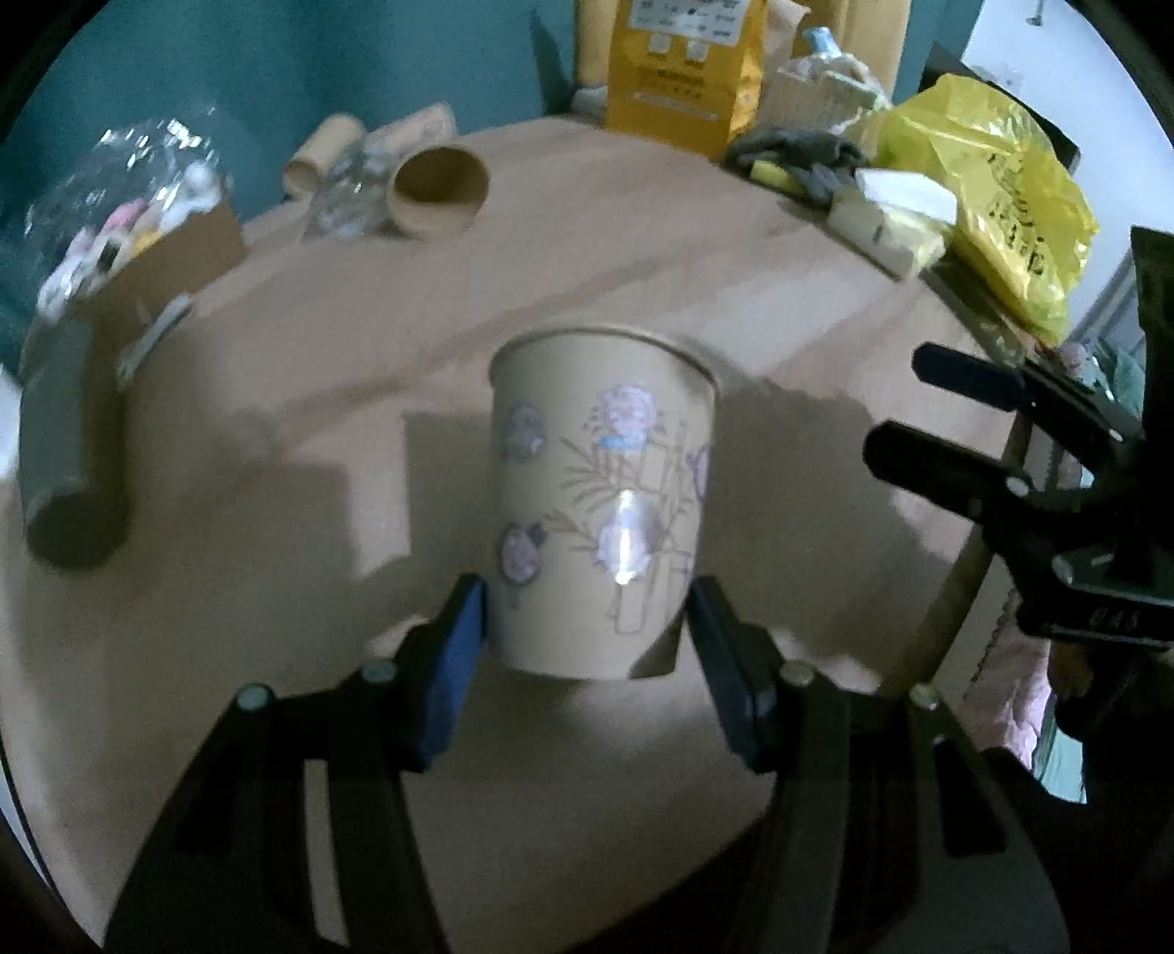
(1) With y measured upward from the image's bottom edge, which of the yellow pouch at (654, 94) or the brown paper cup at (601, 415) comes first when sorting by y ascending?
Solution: the brown paper cup
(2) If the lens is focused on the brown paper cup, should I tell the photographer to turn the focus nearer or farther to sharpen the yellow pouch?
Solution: farther
